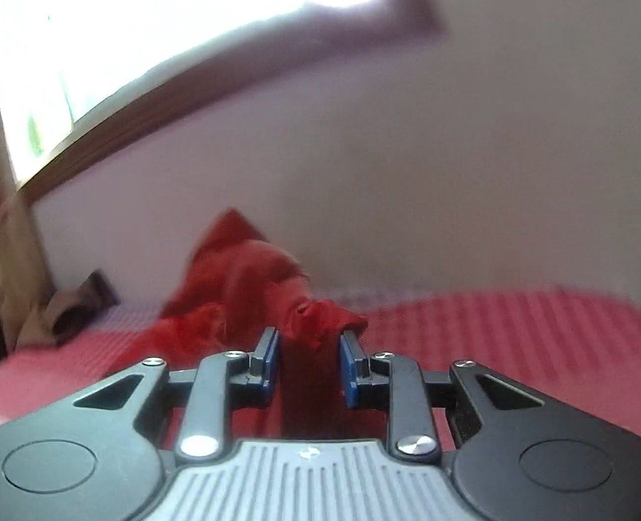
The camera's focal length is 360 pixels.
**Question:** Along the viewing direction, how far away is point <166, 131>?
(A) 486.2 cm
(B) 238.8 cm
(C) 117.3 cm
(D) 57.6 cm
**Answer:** D

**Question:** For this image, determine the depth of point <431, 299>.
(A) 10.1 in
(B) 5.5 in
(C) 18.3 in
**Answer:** C

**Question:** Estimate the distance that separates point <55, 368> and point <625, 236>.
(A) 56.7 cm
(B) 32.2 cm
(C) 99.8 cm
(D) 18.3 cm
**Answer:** C

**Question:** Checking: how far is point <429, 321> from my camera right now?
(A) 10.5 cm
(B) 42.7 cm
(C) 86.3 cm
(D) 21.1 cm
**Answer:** B

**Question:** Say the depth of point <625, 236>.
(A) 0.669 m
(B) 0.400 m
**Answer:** B

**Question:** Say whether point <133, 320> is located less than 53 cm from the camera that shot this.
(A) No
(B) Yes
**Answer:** A

